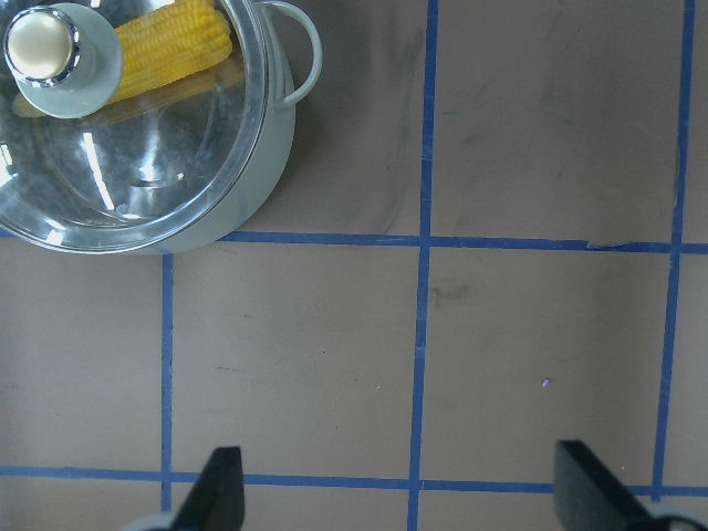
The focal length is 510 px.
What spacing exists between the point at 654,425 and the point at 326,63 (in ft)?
1.527

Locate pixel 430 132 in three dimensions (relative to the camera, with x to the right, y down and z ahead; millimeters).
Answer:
(65, -121, 475)

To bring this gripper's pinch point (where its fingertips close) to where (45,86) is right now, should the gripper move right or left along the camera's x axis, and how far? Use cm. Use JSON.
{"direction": "left", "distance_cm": 19.5}

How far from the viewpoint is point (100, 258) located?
0.487m

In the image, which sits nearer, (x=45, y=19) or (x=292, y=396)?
(x=45, y=19)

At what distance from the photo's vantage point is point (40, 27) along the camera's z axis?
28.8cm

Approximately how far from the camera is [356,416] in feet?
1.627

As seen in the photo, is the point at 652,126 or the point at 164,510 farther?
the point at 164,510

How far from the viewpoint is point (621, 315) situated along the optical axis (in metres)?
0.486

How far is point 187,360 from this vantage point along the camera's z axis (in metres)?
0.494

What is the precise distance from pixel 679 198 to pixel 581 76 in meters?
0.147

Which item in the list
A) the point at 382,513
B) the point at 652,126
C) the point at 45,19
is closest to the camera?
the point at 45,19

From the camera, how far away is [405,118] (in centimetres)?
47.5

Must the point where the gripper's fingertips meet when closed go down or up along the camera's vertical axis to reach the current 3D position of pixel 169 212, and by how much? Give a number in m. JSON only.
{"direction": "up", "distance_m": 0.094}

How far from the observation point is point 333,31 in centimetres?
46.9

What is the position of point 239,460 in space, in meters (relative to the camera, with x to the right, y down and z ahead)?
(-0.034, 0.056, 0.144)

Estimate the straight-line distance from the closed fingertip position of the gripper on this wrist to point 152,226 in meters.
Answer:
0.266

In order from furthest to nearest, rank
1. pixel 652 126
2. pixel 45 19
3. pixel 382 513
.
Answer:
pixel 382 513 > pixel 652 126 > pixel 45 19

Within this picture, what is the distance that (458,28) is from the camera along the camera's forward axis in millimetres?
468

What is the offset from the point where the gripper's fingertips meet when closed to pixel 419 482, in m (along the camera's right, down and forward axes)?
(0.047, 0.156, 0.340)

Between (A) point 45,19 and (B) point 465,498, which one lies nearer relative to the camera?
(A) point 45,19

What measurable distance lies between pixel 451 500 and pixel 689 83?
1.490 feet

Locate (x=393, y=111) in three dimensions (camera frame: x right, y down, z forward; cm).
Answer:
(3.0, -14.0, 47.4)

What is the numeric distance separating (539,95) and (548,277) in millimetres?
169

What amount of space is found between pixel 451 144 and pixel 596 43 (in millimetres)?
160

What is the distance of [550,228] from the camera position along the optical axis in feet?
1.577
